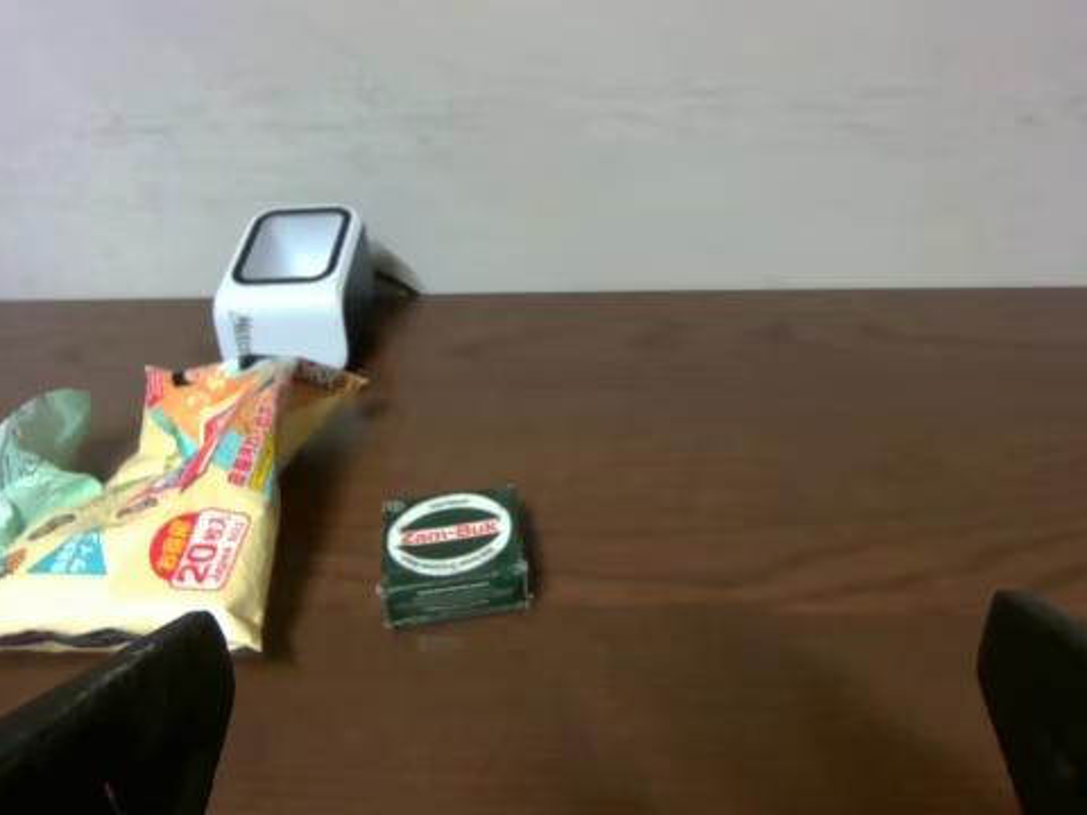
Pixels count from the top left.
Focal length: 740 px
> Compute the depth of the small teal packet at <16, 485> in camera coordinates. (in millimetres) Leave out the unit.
345
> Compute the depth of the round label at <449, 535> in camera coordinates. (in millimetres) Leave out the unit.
326
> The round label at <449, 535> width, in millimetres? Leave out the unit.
55
